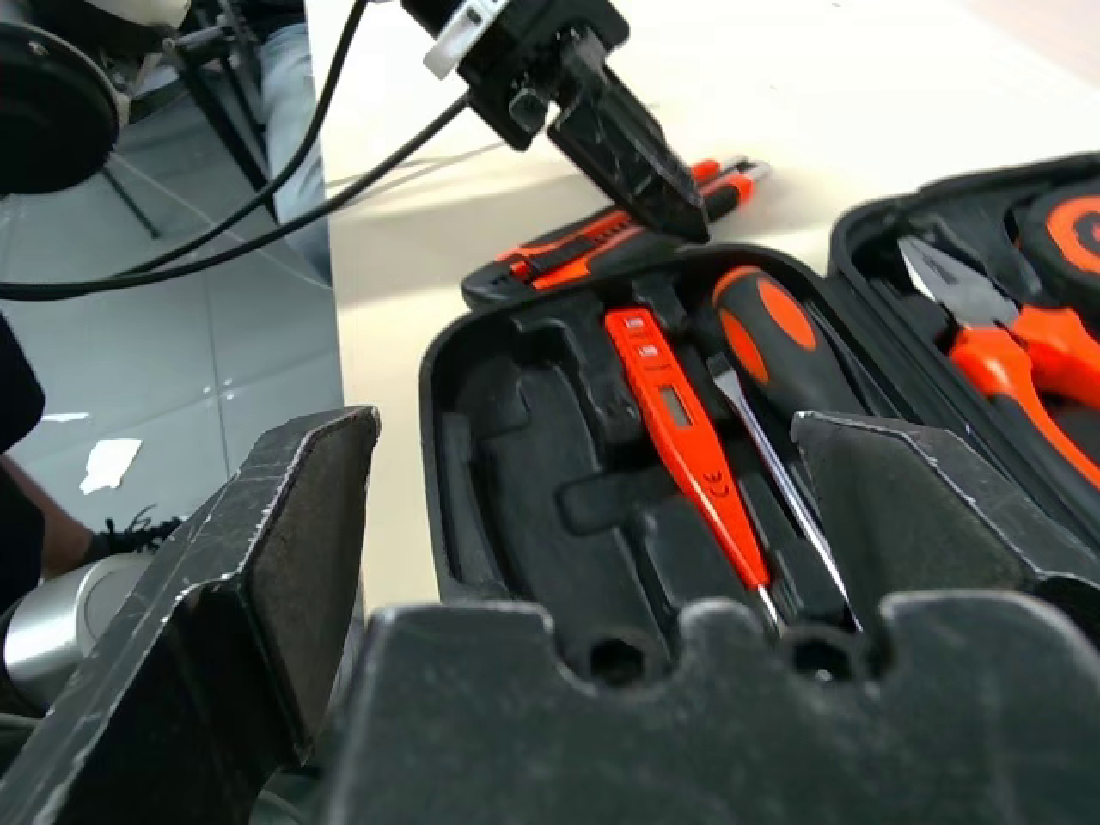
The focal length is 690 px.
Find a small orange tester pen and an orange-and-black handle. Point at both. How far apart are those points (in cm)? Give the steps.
Small orange tester pen: at (681, 430), depth ≈ 20.6 cm
Orange-and-black handle: at (774, 336), depth ≈ 21.5 cm
Difference across the image ≈ 4.3 cm
Depth difference = 21.5 - 20.6 = 0.9 cm
Total distance = √(difference across the image² + depth difference²) = √(4.3² + 0.9²) = 4.4 cm
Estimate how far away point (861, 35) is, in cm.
38.6
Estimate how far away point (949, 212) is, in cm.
24.9
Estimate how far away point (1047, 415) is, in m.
0.199
